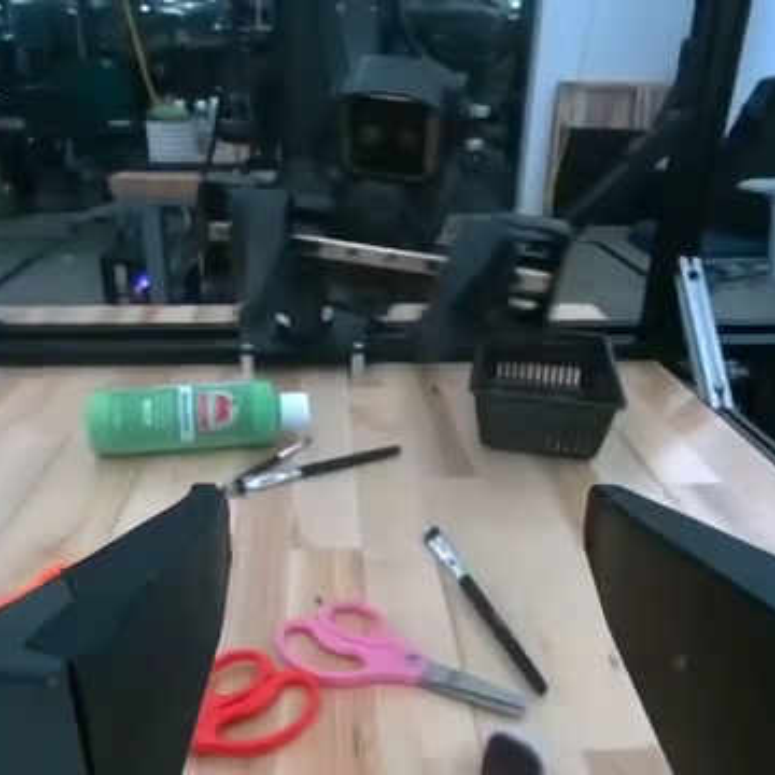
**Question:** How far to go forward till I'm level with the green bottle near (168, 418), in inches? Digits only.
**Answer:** 14.7

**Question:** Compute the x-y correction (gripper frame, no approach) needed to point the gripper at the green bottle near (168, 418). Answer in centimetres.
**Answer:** left by 14.8 / down by 13.5

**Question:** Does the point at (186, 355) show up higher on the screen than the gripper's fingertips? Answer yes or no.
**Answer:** Yes.

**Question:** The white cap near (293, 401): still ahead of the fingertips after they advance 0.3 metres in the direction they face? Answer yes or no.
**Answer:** Yes.

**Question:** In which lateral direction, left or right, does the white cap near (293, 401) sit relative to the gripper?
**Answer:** left

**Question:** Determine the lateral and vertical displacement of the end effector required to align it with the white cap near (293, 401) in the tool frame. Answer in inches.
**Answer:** left by 2.4 / down by 5.3

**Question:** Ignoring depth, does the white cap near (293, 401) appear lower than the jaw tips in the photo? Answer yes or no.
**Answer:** No.

